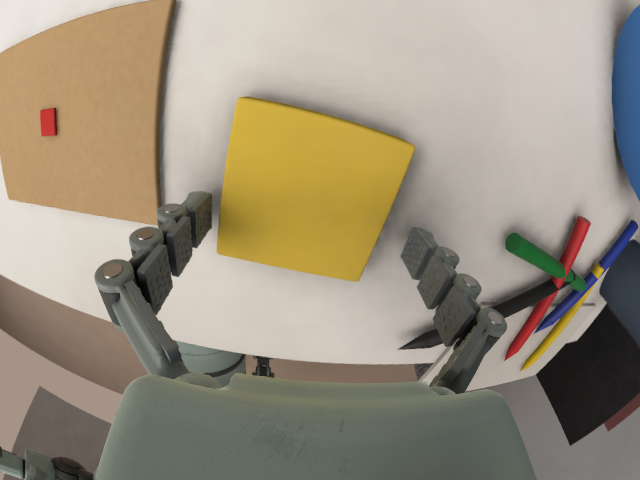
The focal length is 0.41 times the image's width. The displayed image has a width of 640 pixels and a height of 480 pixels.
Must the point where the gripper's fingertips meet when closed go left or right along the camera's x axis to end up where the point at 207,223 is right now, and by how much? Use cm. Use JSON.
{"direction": "left", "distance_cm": 5.8}

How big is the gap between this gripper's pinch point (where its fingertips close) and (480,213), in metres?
0.118

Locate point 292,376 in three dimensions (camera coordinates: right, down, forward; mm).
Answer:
(-181, 901, 1582)

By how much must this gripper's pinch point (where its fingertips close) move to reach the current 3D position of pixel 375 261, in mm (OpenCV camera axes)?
(42, 23, 29)

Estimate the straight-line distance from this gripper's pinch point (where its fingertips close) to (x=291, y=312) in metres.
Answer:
0.085

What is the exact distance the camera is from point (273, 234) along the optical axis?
0.470ft

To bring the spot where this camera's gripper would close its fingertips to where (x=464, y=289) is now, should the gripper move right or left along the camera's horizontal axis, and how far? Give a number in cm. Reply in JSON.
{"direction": "right", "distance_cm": 6.8}

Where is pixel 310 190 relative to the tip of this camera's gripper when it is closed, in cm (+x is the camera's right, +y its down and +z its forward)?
(-0.1, -1.7, -1.9)

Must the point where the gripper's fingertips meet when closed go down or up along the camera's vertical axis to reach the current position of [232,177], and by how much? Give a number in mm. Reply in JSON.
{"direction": "up", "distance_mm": 23}

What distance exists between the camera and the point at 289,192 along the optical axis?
0.131 m

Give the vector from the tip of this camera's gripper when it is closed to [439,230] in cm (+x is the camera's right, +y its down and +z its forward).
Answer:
(8.6, 0.1, 1.8)

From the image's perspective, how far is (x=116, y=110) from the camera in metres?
0.108

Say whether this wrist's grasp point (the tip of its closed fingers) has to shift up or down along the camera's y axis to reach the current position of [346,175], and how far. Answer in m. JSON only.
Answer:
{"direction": "up", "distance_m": 0.024}

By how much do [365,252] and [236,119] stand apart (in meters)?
0.100

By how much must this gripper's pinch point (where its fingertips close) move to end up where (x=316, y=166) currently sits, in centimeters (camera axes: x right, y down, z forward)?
(0.3, -2.8, -2.5)

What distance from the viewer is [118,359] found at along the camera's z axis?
60.93 inches

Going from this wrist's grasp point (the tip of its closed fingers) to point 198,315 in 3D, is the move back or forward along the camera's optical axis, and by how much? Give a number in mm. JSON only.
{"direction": "forward", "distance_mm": 52}

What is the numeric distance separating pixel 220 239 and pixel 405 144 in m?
0.112

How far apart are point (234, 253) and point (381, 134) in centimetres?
10.3

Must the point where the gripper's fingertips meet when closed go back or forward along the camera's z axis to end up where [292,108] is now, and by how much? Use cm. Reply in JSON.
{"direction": "back", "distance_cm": 4.0}
